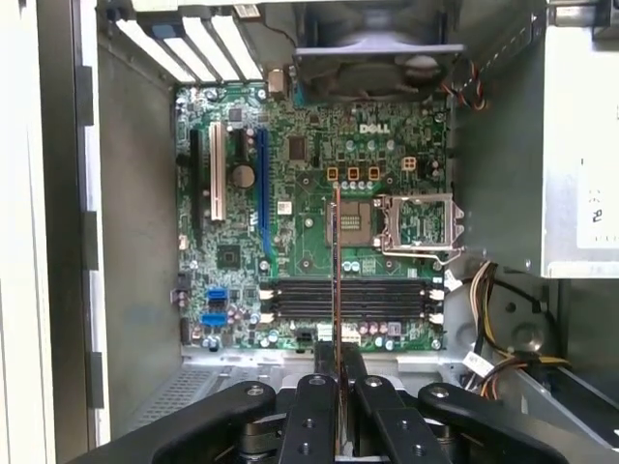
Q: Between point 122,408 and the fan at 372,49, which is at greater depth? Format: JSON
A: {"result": "point 122,408"}
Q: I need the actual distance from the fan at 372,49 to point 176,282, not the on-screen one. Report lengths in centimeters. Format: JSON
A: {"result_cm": 26.2}
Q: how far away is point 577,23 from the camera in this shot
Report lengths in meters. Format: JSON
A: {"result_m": 0.192}
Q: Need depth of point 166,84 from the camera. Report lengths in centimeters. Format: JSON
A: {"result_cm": 33.6}
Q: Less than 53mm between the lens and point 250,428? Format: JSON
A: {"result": false}
